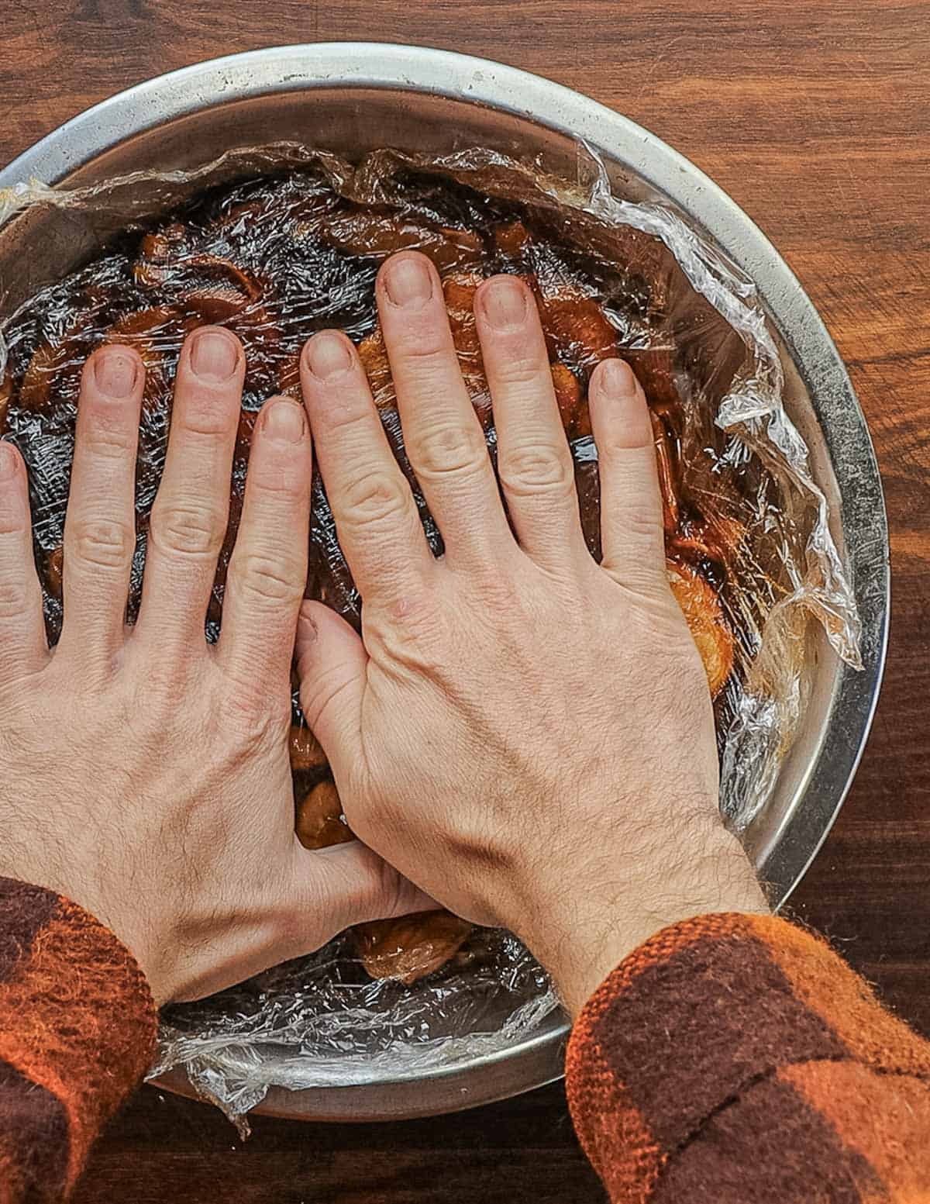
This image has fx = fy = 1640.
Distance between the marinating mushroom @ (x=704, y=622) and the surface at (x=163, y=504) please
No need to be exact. ~15 cm
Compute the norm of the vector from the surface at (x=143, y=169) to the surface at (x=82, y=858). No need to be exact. ~18 cm
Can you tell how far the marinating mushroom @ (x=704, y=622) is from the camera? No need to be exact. ~45 cm
